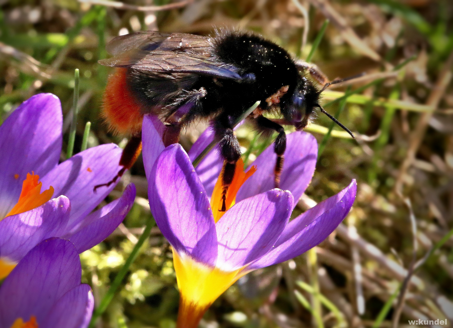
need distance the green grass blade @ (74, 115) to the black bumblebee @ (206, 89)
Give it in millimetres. Roughly 14 mm.
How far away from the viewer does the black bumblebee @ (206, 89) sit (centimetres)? Roughly 7 cm.
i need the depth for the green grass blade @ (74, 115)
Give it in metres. Roughly 0.07 m.
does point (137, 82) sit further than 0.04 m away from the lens Yes.
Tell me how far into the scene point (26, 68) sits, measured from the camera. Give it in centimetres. Roughly 9 cm.
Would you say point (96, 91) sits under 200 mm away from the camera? Yes.
